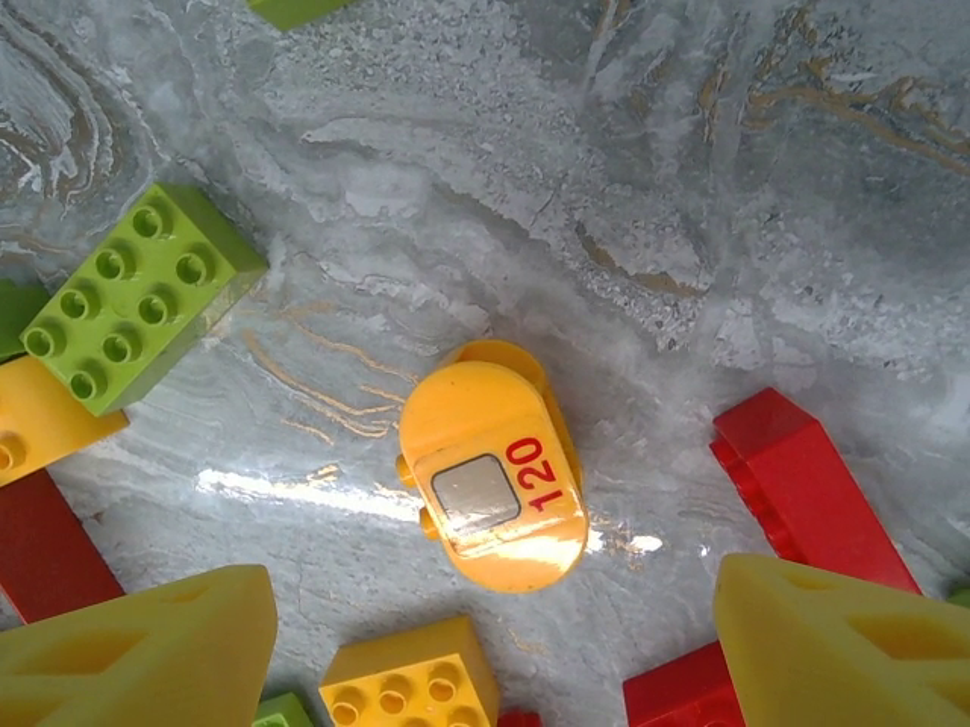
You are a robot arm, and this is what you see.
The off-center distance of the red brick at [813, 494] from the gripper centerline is 0.077 m right.
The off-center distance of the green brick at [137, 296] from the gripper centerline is 0.096 m left.
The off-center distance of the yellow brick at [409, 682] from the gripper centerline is 0.024 m left.
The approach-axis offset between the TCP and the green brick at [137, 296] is 0.083 m.
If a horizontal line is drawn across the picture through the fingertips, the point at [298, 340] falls above it.
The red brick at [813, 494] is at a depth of 0.140 m.
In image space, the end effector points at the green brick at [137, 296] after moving up.
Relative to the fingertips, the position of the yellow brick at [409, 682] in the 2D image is lower.
